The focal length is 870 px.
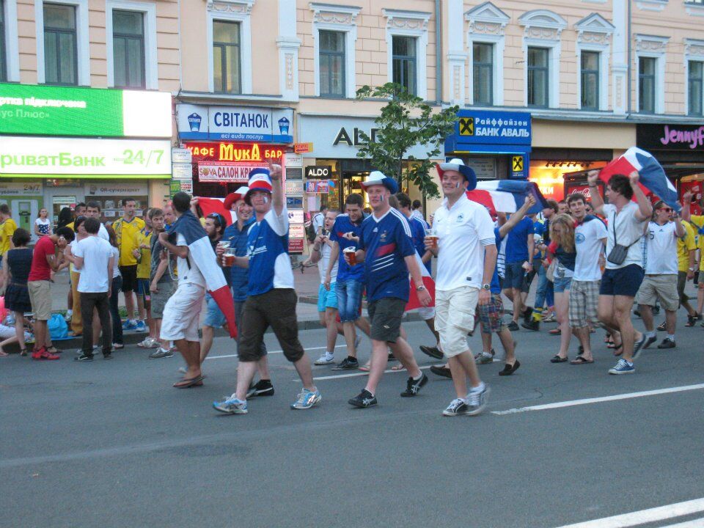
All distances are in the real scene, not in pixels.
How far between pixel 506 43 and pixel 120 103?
41.5 ft

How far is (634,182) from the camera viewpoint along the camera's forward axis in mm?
8125

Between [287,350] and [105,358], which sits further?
[105,358]

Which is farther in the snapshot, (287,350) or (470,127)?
(470,127)

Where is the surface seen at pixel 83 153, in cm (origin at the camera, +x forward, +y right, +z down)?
(2219, -681, -280)

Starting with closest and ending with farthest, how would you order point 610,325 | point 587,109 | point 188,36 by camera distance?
point 610,325 < point 188,36 < point 587,109

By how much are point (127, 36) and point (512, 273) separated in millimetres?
14356

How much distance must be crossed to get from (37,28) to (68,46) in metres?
0.90

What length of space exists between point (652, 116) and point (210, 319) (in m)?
25.5

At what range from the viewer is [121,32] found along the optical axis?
22.9 meters

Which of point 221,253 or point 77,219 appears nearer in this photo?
point 221,253

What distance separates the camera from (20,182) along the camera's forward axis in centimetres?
2175

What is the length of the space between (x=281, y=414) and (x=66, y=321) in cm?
606

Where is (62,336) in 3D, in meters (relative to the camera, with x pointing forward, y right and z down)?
(11.73, -3.89, 0.98)

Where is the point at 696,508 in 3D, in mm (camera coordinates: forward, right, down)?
(4645, 1832, 1301)

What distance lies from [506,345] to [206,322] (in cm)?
310

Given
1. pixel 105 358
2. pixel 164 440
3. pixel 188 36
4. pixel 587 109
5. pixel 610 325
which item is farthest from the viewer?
pixel 587 109

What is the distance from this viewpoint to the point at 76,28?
2219 cm

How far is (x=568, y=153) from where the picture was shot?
29.8 meters

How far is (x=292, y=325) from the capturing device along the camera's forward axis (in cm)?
712

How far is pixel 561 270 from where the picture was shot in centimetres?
998

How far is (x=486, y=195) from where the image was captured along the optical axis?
1024cm

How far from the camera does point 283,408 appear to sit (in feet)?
24.6
